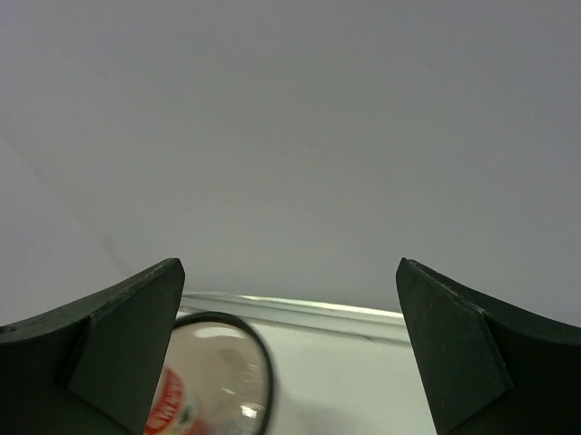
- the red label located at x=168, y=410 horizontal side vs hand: Left.
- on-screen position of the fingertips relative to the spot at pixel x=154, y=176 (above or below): Below.
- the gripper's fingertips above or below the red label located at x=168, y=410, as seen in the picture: Above.
